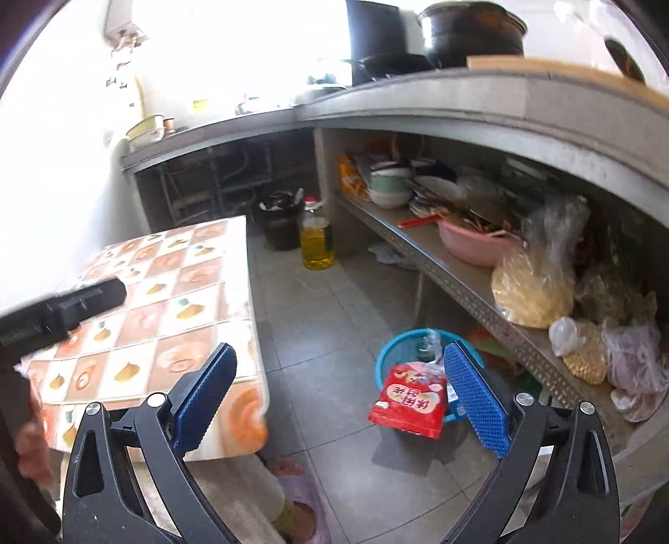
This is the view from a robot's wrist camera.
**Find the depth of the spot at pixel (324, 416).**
It's roughly 64.7 centimetres from the lens.

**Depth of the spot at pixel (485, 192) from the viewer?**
That's 64.8 centimetres.

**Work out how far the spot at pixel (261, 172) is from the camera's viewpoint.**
The camera is 142.0 centimetres from the spot at pixel (261, 172).

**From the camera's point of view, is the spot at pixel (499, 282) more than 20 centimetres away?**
yes

